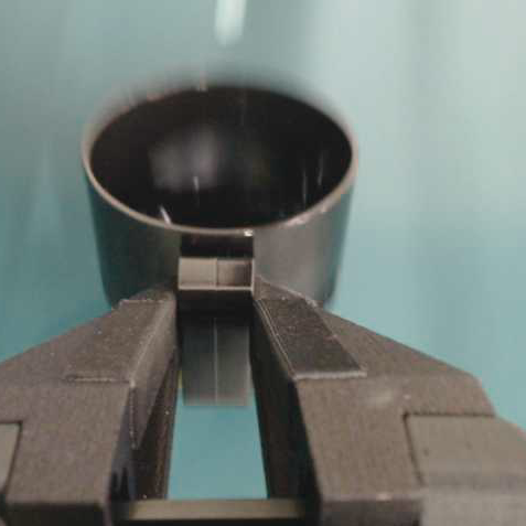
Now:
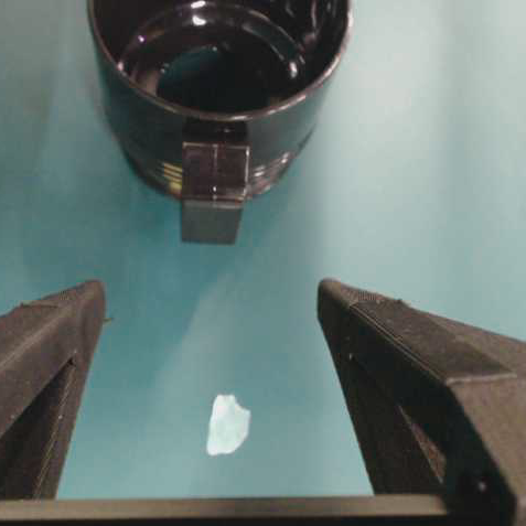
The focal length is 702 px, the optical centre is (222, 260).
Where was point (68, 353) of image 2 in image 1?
on the gripper
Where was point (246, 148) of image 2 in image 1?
moved
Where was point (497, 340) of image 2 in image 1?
on the gripper
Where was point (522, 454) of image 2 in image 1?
on the gripper
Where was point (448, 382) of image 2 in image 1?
on the gripper
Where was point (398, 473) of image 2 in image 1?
on the gripper
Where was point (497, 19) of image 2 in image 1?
out of view
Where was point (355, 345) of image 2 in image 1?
on the gripper
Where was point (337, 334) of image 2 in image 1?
on the gripper
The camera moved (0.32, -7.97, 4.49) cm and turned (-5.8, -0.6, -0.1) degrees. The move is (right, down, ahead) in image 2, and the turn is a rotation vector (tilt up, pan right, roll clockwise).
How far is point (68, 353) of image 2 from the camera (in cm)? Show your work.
Match in image 1: it moves with the camera, so can't triangulate
Depth ≈ 13.6 cm
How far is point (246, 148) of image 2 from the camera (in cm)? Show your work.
Match in image 1: it moved, so can't triangulate
Depth ≈ 16.9 cm
